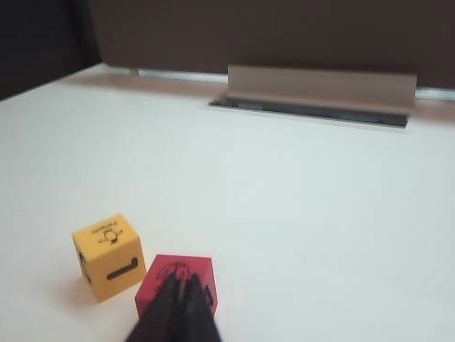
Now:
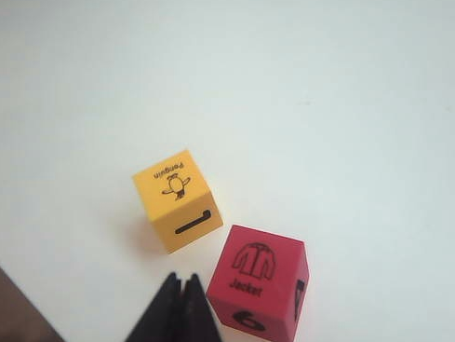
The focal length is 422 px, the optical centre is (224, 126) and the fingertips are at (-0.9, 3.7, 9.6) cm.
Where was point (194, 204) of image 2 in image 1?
[126, 247]
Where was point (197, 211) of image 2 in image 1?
[127, 256]
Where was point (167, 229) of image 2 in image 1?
[100, 274]
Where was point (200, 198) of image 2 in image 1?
[131, 243]
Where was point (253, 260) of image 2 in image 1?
[172, 272]
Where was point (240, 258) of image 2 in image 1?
[162, 273]
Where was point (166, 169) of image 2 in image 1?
[102, 226]
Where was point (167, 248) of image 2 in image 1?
[97, 299]
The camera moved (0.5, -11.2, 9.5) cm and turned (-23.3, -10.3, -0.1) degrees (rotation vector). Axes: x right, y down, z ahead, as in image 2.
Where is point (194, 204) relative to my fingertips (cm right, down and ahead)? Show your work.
Match in image 1: (126, 247)
Lens distortion: small
Corrected for the turn = (126, 247) rotated by (23.3, 10.3, 0.1) degrees = (206, 71)
Parallax in y = 71 - 204 = -133 px
Pixels from centre = 71 - 126 = -55 px
Depth = (focal length · move down - pixels from centre · move ahead) / parallax = (422 · (-11.2) - (-55) · 9.5) / (-133) = (-4726.4 - (-522.5)) / (-133) = -4203.9 / (-133) = 31.6 cm
Right of the camera = (x - centre x) · depth / focal length = (194 - 224) · 31.6 / 422 = -2.2 cm
Down from the camera = (y - centre y) · depth / focal length = (204 - 126) · 31.6 / 422 = 5.8 cm
Offset = (right, down, depth) - fingertips = (-2.2, 5.8, 31.6) - (-0.9, 3.7, 9.6) = (-1.3, 2.1, 22.0) cm
Between the fingers? no
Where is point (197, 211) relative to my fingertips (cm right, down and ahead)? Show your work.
Match in image 1: (127, 256)
Lens distortion: small
Corrected for the turn = (127, 256) rotated by (23.3, 10.3, 0.1) degrees = (208, 79)
Parallax in y = 79 - 211 = -132 px
Pixels from centre = 79 - 126 = -47 px
Depth = (focal length · move down - pixels from centre · move ahead) / parallax = (422 · (-11.2) - (-47) · 9.5) / (-132) = (-4726.4 - (-446.5)) / (-132) = -4279.9 / (-132) = 32.4 cm
Right of the camera = (x - centre x) · depth / focal length = (197 - 224) · 32.4 / 422 = -2.1 cm
Down from the camera = (y - centre y) · depth / focal length = (211 - 126) · 32.4 / 422 = 6.5 cm
Offset = (right, down, depth) - fingertips = (-2.1, 6.5, 32.4) - (-0.9, 3.7, 9.6) = (-1.2, 2.8, 22.8) cm
Between the fingers? no
